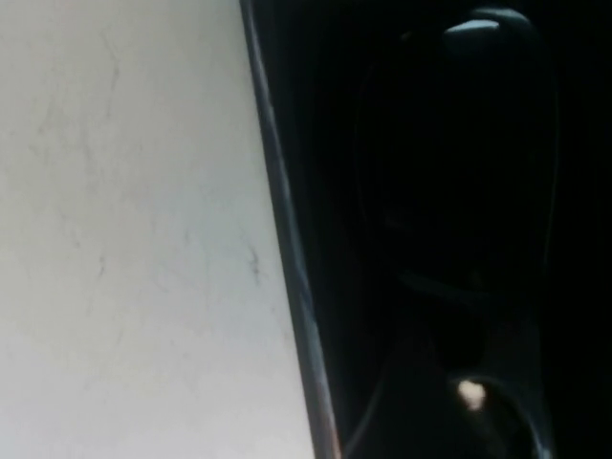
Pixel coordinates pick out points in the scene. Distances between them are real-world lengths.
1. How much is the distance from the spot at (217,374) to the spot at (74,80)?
8.6 cm
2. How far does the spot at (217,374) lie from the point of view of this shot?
16.1 cm
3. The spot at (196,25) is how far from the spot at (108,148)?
3.9 cm
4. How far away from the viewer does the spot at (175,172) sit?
15.2 cm
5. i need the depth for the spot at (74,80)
14.8 cm
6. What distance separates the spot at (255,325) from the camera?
15.8 cm
